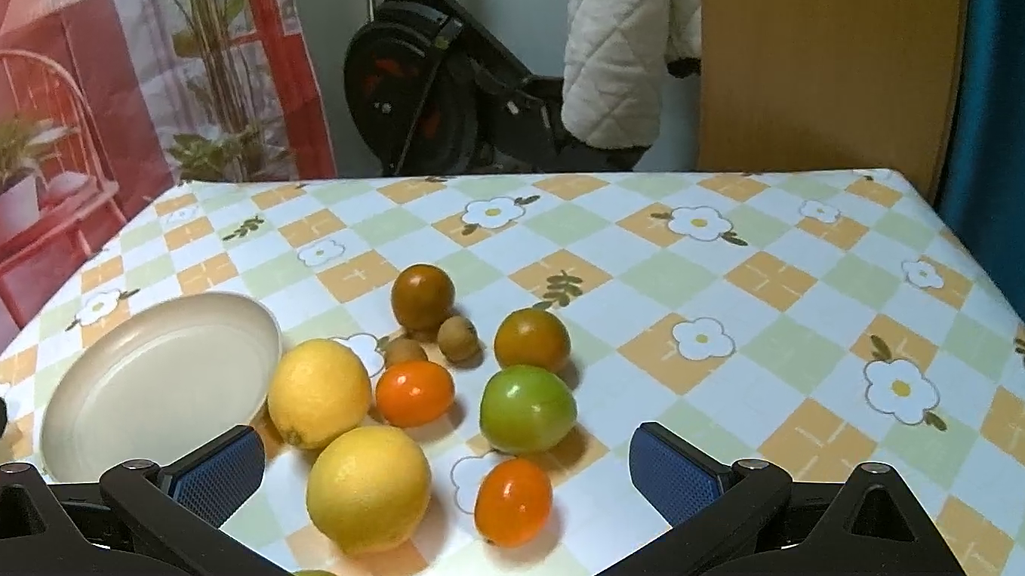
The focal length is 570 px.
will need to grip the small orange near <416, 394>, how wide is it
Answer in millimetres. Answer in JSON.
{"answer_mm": 43}
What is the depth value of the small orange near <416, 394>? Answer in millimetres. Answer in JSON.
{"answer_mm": 304}
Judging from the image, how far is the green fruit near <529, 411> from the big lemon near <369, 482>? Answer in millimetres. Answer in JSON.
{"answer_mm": 84}
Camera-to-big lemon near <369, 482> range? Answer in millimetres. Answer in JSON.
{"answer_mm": 237}
